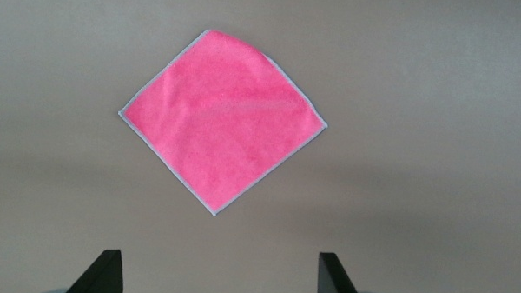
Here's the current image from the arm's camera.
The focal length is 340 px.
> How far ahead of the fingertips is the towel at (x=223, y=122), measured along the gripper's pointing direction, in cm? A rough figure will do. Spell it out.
Thirty-eight centimetres.
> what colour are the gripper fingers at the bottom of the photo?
they're black.
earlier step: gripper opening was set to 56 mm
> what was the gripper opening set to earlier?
it was set to 56 mm.
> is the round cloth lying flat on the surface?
it's lying flat, but the cloth is square rather than round.
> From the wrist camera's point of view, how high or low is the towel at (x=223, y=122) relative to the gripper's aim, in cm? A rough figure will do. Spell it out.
Up by four centimetres.
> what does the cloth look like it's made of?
soft fabric, maybe microfiber
